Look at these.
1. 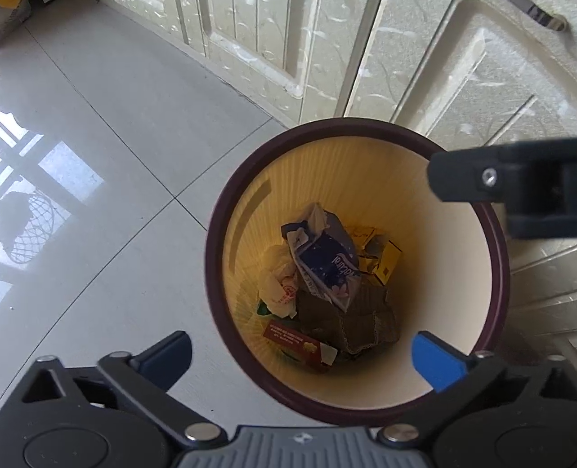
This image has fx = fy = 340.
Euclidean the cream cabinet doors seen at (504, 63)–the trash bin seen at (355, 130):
142 millimeters
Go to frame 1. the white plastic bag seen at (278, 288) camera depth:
375 millimeters
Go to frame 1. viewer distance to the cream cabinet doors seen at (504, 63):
191 millimeters
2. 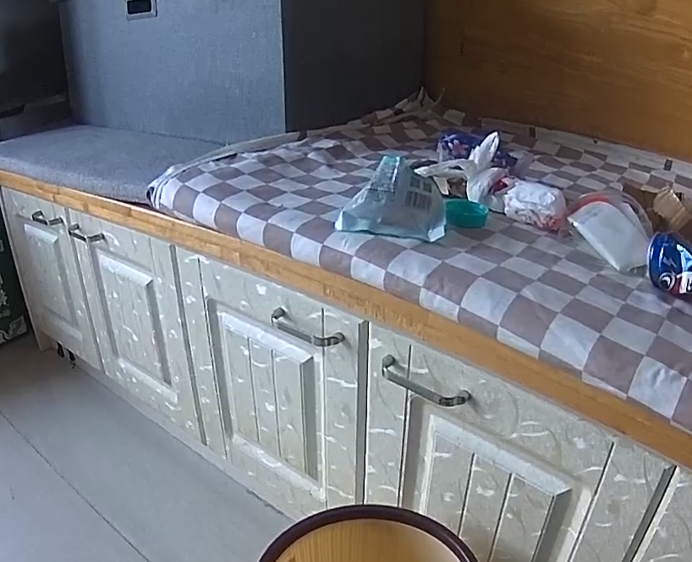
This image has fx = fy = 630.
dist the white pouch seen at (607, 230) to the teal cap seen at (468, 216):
148 millimeters
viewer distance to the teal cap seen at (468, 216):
667 millimeters
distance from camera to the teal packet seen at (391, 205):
631 millimeters
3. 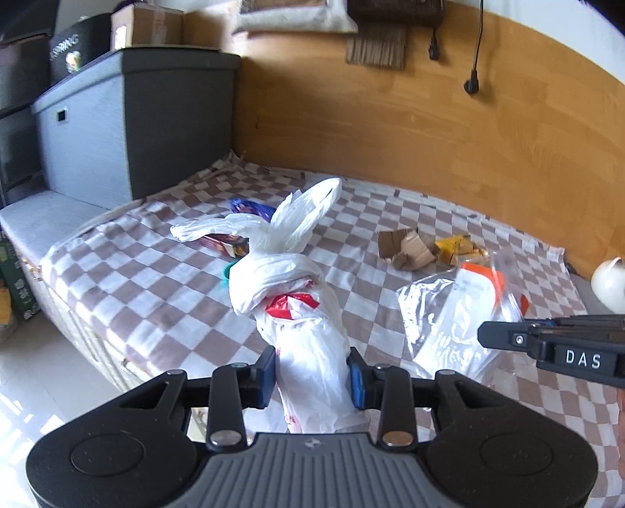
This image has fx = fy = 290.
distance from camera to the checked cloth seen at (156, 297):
329 millimeters
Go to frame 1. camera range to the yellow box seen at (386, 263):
397 millimeters
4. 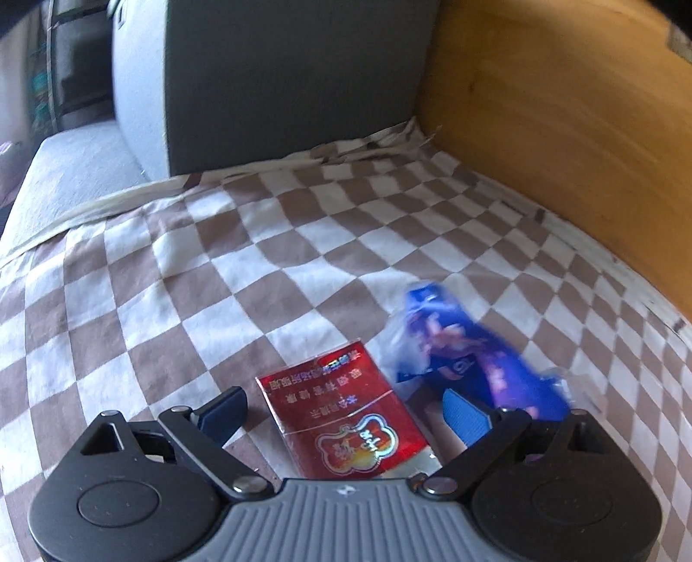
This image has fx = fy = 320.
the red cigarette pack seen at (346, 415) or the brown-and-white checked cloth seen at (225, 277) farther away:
the brown-and-white checked cloth
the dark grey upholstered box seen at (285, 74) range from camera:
247 millimeters
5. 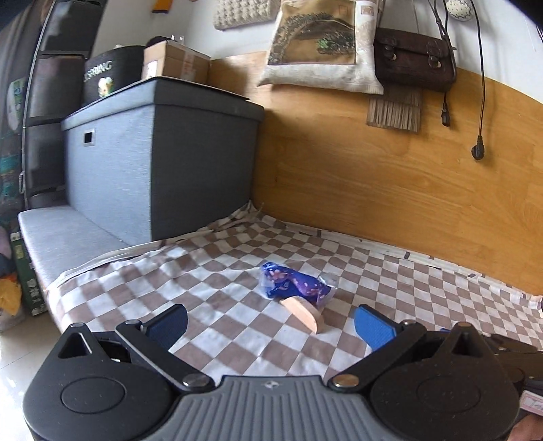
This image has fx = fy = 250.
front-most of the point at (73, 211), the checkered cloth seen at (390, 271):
the checkered cloth seen at (390, 271)
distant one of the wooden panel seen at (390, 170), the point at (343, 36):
the wooden panel seen at (390, 170)
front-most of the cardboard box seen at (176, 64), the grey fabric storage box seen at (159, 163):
the grey fabric storage box
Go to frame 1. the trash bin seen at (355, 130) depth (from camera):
276 millimeters
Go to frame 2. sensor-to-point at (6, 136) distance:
1314 millimeters
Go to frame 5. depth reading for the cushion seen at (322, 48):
416 millimeters
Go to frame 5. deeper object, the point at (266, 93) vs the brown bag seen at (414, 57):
the point at (266, 93)
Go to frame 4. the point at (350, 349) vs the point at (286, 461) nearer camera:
the point at (286, 461)
